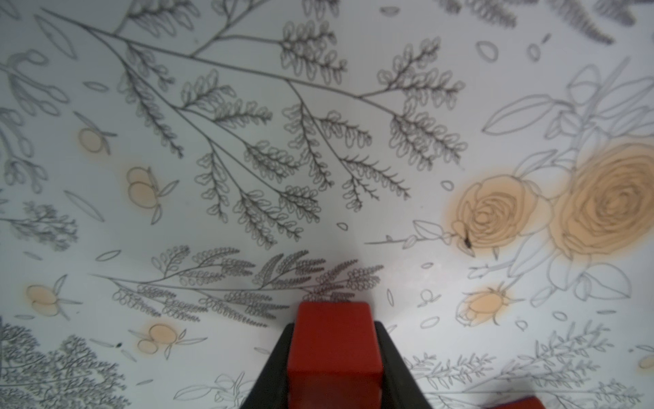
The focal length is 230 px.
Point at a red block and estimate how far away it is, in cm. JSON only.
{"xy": [335, 369], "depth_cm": 7.0}
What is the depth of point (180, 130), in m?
0.071
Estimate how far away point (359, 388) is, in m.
0.070
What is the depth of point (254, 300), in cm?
9.4
